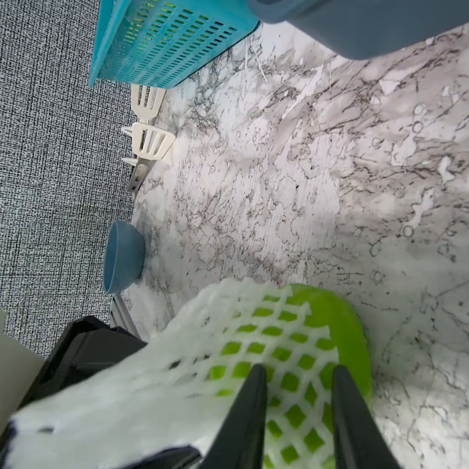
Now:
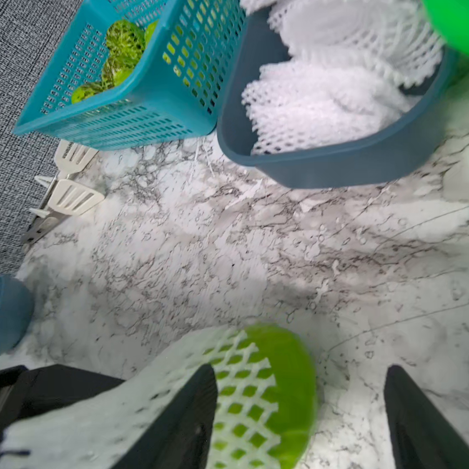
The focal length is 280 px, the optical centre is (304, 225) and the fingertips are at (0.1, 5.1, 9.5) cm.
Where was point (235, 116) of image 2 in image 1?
out of view
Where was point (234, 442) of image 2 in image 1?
[288, 434]
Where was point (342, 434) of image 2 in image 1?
[466, 418]
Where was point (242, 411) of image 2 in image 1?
[299, 390]
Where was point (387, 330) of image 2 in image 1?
out of view
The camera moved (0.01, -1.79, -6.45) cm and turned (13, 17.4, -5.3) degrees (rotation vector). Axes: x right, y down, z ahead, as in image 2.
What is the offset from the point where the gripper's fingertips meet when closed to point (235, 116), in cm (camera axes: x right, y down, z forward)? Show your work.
Same point in image 1: out of view, so can't triangulate
Depth by eye ≈ 22.5 cm
Right of the camera ≈ -5.5 cm
Down from the camera ≈ -8.1 cm
Offset = (right, down, depth) - fingertips = (-5.5, -8.1, 22.5) - (0.1, 5.1, 9.5) = (-5.6, -13.2, 13.0) cm
Is that point where the fingertips would close? no
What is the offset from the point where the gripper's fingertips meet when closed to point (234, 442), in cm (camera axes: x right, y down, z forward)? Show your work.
Same point in image 1: (288, 434)
Lens distortion: small
Without the rotation = (288, 434) rotated by (-13, -17.4, 5.3) degrees = (151, 576)
Shift in y = 576 - 442 = 134 px
Pixels from centre = 576 - 225 = 351 px
Depth = (focal length × move down - pixels from centre × move ahead) / shift = (280 × (-1.79) - 351 × (-6.45)) / 134 = (-501.2 - (-2263.95)) / 134 = 1762.75 / 134 = 13.2 cm
Right of the camera ≈ -3.3 cm
Down from the camera ≈ 9.6 cm
Offset = (right, down, depth) - fingertips = (-3.3, 9.6, 13.2) - (0.1, 5.1, 9.5) = (-3.4, 4.5, 3.7) cm
Is that point where the fingertips would close? no
